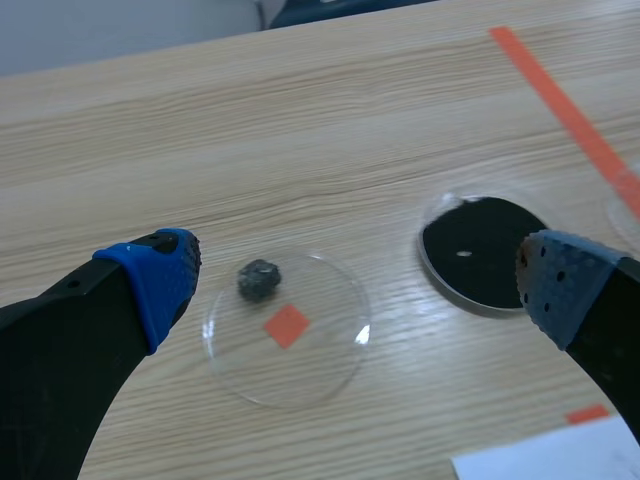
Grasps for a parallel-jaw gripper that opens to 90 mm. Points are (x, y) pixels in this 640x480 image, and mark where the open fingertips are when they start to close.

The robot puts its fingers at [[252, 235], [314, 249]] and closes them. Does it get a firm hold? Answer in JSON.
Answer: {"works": false, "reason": "misses"}

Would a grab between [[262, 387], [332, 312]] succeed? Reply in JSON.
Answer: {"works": false, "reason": "misses"}

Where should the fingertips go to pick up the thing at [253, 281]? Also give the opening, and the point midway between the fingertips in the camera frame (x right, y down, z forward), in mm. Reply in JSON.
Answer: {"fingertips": [[223, 302], [298, 269]], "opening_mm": 46, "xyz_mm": [-36, 22, 227]}

